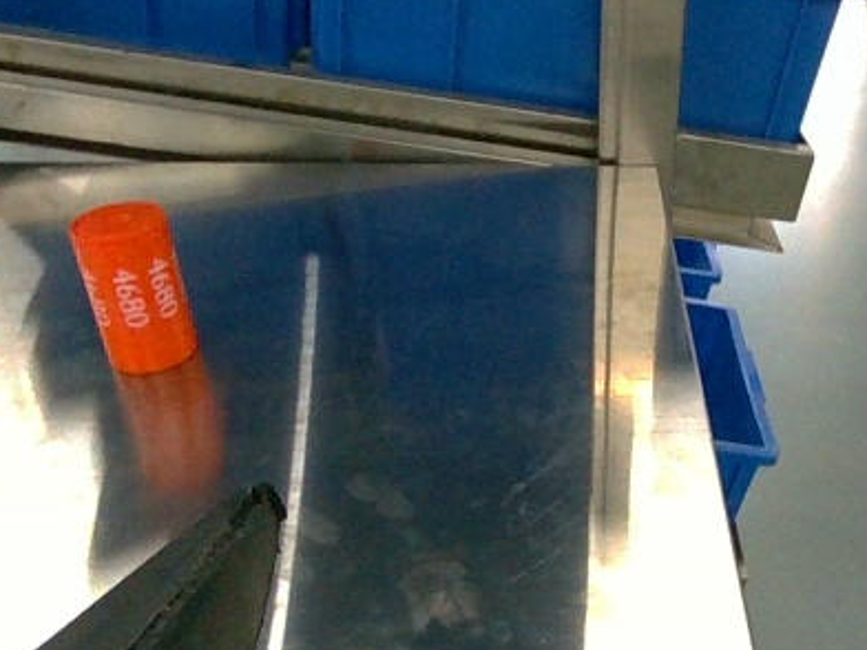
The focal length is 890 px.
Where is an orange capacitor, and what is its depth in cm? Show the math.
Position in the image: (124, 248)
Edges: (111, 204), (161, 369)
Size in the image = sqrt((161 - 111)**2 + (369 - 204)**2) = 172 px
Physical size ~ 9.3 cm
Distance from the camera = focal length * physical size / size in the image = 890 * 9.3 / 172 = 48.1 cm
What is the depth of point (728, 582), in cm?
35.6
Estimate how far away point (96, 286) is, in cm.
45.5
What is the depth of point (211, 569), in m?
0.086
